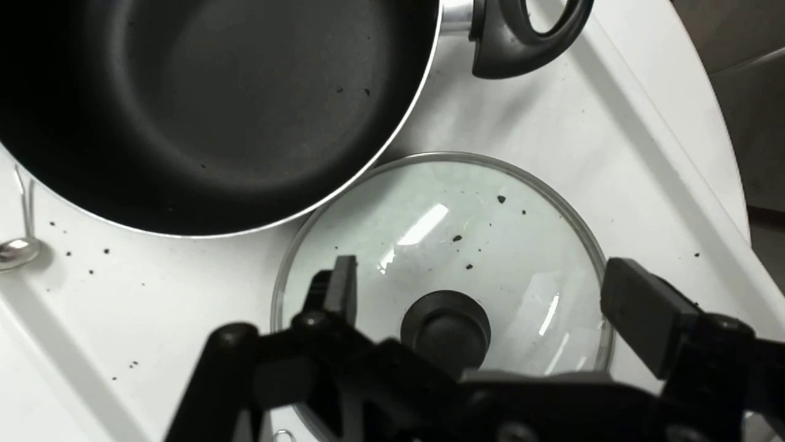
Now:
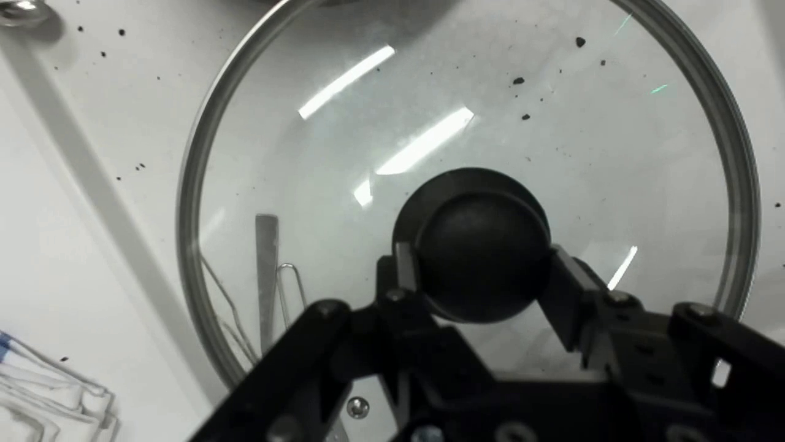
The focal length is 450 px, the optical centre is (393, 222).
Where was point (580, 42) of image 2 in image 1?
[501, 199]
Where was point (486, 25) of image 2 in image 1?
[421, 198]
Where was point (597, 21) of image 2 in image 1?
[509, 182]
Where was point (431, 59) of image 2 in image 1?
[380, 231]
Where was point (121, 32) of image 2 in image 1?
[106, 251]
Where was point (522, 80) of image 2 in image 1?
[460, 236]
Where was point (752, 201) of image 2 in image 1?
hidden
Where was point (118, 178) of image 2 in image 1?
[113, 378]
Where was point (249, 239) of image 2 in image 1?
hidden
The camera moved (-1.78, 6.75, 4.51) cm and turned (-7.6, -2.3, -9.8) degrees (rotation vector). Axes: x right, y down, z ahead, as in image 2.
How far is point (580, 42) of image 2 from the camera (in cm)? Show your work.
Same point in image 1: (501, 199)
Lens distortion: small
With the camera's turn undone = (501, 199) rotated by (7.6, 2.3, 9.8) degrees = (529, 159)
Parallax in y = 159 - 42 = 117 px
Pixels from centre = 159 - 222 = -63 px
Depth = (focal length · move down - pixels from centre · move ahead) / parallax = (450 · 6.75 - (-63) · 4.51) / 117 = (3037.5 - (-284.13)) / 117 = 3321.63 / 117 = 28.4 cm
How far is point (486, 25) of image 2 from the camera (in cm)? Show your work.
Same point in image 1: (421, 198)
Lens distortion: small
With the camera's turn undone = (421, 198) rotated by (7.6, 2.3, 9.8) degrees = (449, 144)
Parallax in y = 144 - 25 = 119 px
Pixels from centre = 144 - 222 = -78 px
Depth = (focal length · move down - pixels from centre · move ahead) / parallax = (450 · 6.75 - (-78) · 4.51) / 119 = (3037.5 - (-351.78)) / 119 = 3389.28 / 119 = 28.5 cm
